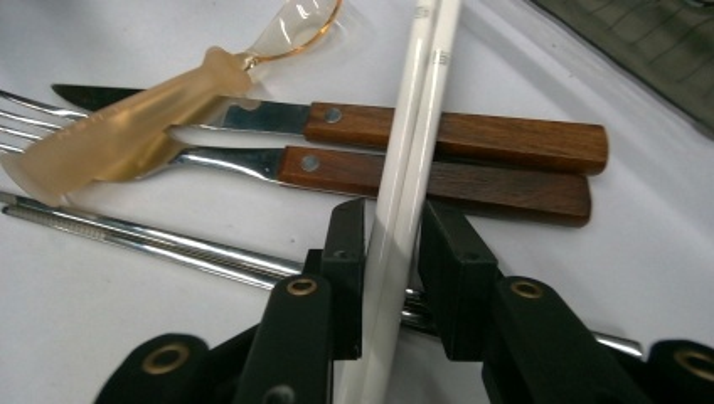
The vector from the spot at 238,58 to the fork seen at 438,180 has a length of 8.6 centimetres.
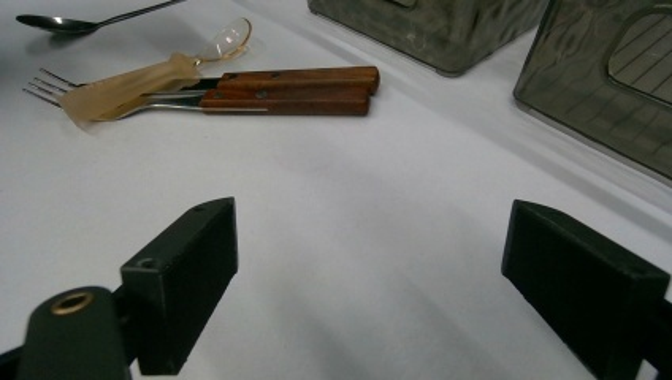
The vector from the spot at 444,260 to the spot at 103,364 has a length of 11.7 centimetres.
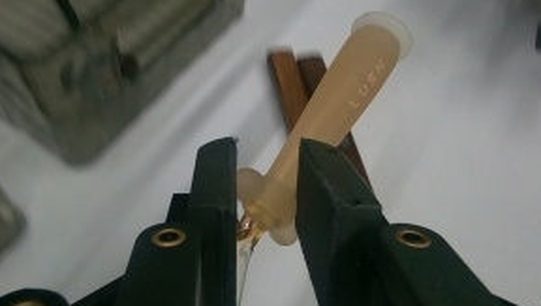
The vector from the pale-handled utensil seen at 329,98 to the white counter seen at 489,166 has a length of 16.8 centimetres.
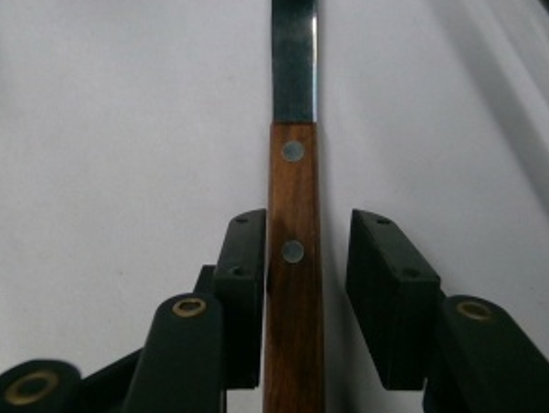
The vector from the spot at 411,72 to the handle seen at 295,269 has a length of 7.2 centimetres.
